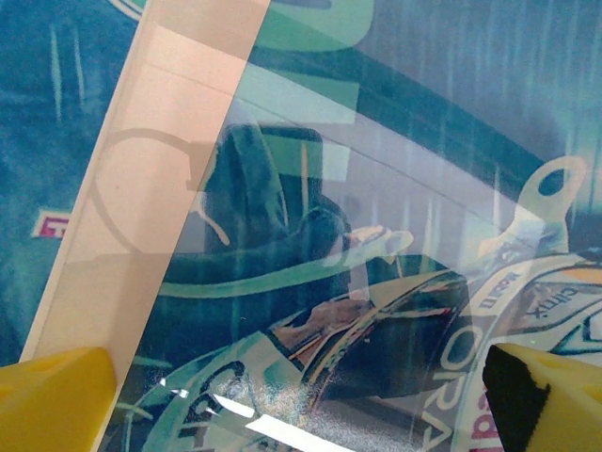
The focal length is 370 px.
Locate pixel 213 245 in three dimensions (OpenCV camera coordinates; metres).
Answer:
(-0.020, 0.005, 0.092)

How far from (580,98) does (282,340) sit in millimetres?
103

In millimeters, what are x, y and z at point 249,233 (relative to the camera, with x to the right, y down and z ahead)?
(-12, 2, 92)

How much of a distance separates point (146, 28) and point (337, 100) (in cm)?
4.7

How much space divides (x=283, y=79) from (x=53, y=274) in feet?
0.239

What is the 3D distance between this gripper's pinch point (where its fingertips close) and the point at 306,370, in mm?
8

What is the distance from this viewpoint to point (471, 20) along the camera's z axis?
0.302ft

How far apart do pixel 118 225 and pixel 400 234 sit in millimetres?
71

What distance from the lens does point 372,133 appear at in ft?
0.305

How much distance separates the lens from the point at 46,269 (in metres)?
0.088

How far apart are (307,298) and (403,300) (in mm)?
26

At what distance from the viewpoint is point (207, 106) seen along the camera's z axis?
8.7 cm

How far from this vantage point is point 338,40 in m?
0.088

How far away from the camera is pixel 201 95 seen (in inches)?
3.42

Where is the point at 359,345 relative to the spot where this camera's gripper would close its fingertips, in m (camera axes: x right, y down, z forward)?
(0.016, -0.003, 0.007)

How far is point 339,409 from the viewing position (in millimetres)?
103

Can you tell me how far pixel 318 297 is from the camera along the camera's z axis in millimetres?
97

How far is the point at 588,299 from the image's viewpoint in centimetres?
10.7

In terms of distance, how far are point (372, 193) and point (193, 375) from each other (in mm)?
67

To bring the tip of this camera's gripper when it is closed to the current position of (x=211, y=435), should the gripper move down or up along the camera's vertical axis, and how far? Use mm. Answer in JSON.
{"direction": "down", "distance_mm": 22}

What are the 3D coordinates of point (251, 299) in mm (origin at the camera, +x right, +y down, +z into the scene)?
(-12, 19, 95)

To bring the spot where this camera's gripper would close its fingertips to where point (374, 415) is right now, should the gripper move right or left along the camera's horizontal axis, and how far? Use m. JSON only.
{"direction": "right", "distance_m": 0.021}
